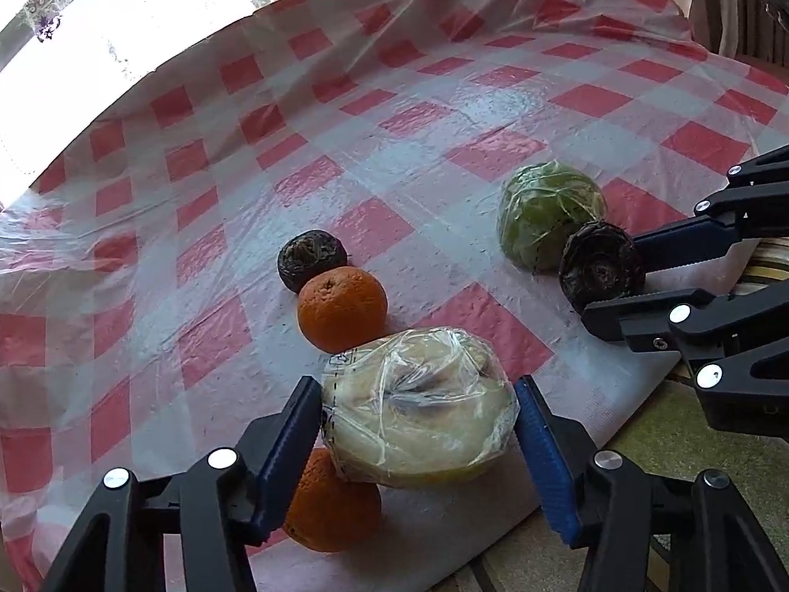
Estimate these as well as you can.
**is the plastic-wrapped pale half fruit over 3 centimetres wide**
Yes.

**Which of the red-checked cloth or the plastic-wrapped pale half fruit is the shorter distance from the camera?**
The plastic-wrapped pale half fruit.

**Find the distance between the orange and the camera. Write numbers in words.**
Ten centimetres.

